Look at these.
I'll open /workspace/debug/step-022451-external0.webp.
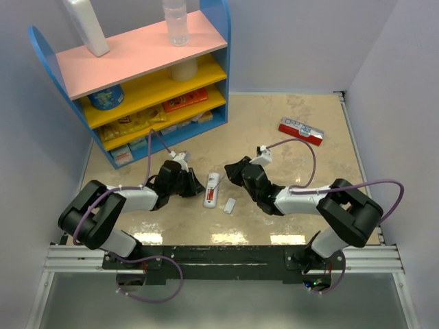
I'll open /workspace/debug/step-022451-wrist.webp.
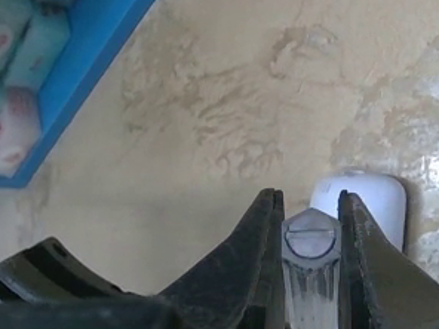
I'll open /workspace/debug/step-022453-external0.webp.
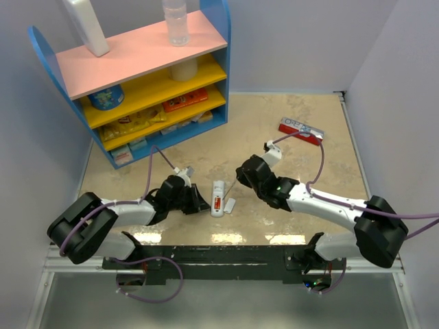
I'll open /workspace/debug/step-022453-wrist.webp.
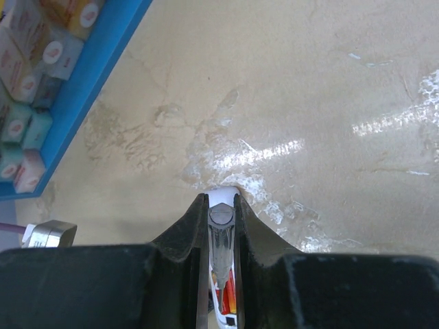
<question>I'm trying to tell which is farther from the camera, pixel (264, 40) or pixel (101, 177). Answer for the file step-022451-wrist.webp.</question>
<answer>pixel (101, 177)</answer>
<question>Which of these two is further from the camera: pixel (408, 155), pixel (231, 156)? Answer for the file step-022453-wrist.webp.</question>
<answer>pixel (231, 156)</answer>
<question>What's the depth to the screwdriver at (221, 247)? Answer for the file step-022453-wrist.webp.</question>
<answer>around 13.3 cm</answer>
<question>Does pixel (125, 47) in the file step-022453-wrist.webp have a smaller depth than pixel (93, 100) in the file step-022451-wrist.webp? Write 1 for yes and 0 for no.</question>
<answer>1</answer>
